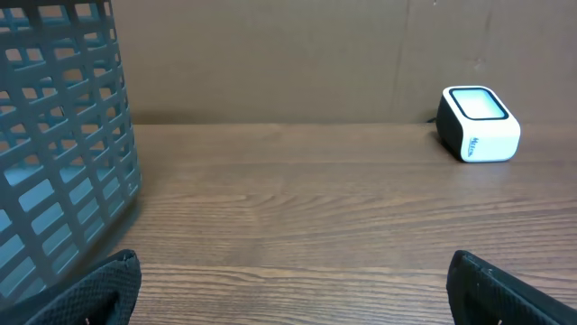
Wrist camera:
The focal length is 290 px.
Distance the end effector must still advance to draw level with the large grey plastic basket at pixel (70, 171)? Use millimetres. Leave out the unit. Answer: 154
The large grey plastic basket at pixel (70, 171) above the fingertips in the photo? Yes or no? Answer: yes
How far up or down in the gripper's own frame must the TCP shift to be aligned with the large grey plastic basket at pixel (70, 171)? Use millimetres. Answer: 47 down
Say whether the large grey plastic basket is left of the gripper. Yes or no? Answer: yes
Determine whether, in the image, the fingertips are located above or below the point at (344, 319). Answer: above
